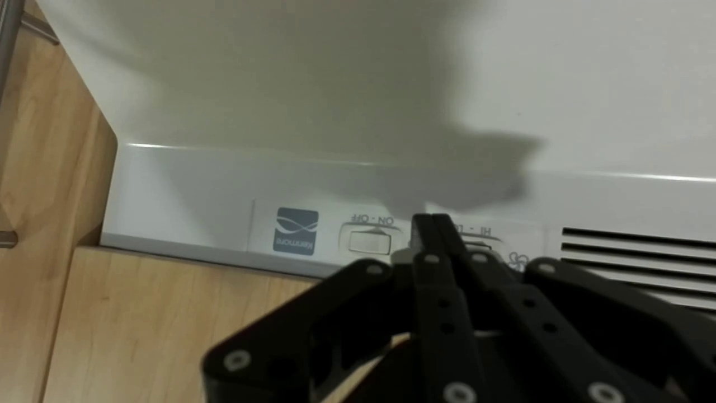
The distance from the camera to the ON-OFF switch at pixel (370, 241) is 0.20 m.
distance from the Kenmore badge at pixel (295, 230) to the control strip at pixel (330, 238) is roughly 0.02 m
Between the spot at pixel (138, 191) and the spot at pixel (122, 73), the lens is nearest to the spot at pixel (122, 73).
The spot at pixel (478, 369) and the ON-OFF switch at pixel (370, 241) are 0.13 m apart.
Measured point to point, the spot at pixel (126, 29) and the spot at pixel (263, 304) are 0.13 m apart.
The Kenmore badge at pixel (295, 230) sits 0.21 m from the camera.
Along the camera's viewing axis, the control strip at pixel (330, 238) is 0.21 m out.
